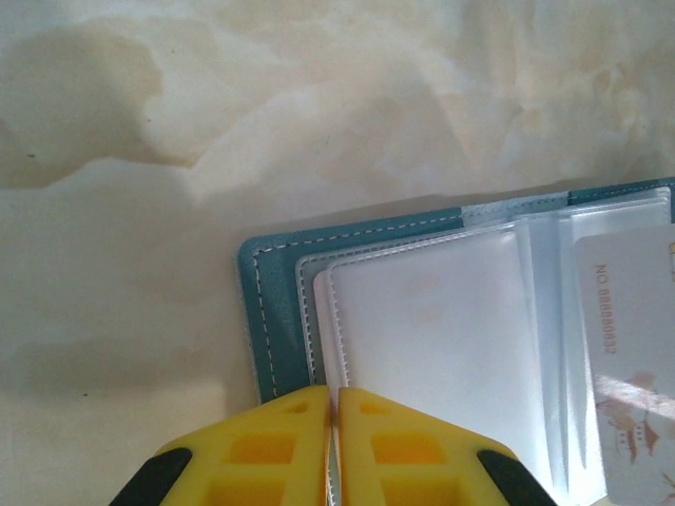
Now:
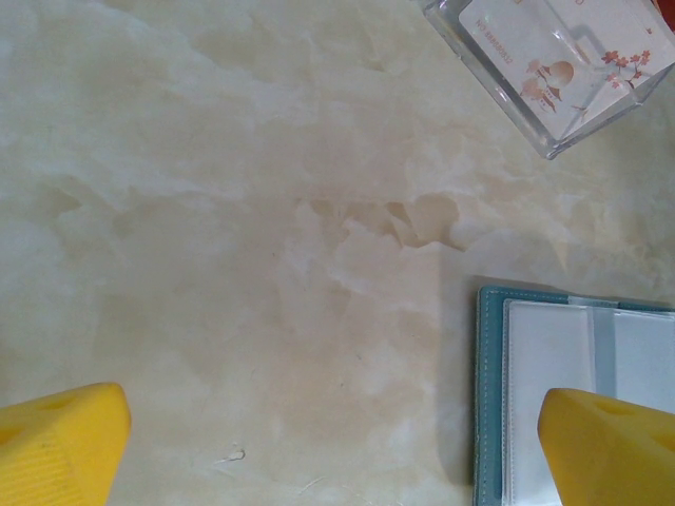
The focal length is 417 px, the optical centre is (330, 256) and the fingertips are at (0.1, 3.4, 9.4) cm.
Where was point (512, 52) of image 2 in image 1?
out of view
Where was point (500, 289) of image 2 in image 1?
[290, 238]
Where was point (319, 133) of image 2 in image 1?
out of view
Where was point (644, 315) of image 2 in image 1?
[613, 208]
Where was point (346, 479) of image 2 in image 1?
out of view
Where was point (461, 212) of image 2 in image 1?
[166, 68]
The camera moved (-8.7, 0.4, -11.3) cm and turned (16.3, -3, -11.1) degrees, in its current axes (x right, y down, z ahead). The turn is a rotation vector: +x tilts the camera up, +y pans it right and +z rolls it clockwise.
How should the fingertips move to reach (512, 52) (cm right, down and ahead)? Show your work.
Match in image 1: out of view, so can't triangulate
Depth by eye ≈ 21.2 cm
Right of the camera ≈ 9.4 cm
Down from the camera ≈ -10.5 cm
Offset = (right, down, depth) - fingertips = (9.4, -10.5, 21.2) - (0.1, 3.4, 9.4) = (9.3, -13.9, 11.8) cm
Between the fingers? no
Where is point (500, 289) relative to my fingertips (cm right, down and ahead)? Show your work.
Match in image 1: (290, 238)
Lens distortion: small
Without the rotation = (290, 238) rotated by (-16.3, 3, 11.1) degrees = (304, 352)
Disparity in x = 304 - 500 = -196 px
Pixels from centre = 304 - 330 = -26 px
Depth = (focal length * move right - pixels from centre * move ahead) / disparity = (417 * (-8.7) - (-26) * (-11.3)) / (-196) = (-3627.9 - 293.8) / (-196) = -3921.7 / (-196) = 20.0 cm
Right of the camera = (x - centre x) * depth / focal length = (500 - 330) * 20.0 / 417 = 8.2 cm
Down from the camera = (y - centre y) * depth / focal length = (289 - 256) * 20.0 / 417 = 1.6 cm
Offset = (right, down, depth) - fingertips = (8.2, 1.6, 20.0) - (0.1, 3.4, 9.4) = (8.1, -1.8, 10.6) cm
Between the fingers? no
